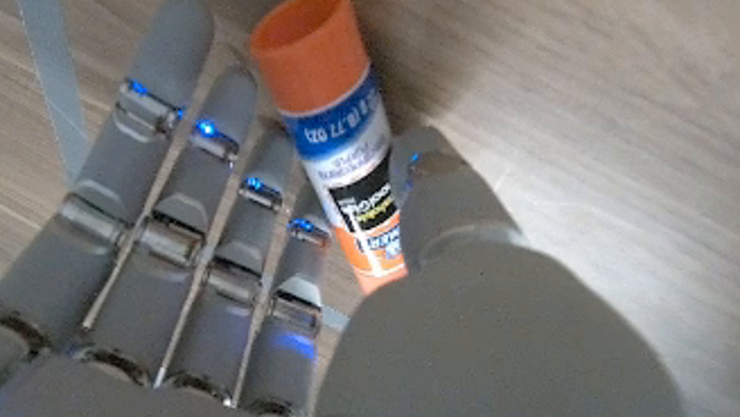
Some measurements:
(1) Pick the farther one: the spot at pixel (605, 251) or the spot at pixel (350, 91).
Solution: spot at pixel (605, 251)
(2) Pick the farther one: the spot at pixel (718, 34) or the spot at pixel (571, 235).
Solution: spot at pixel (571, 235)
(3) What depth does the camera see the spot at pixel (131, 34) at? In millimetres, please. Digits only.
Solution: 162
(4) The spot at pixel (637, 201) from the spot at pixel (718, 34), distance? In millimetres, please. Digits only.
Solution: 46
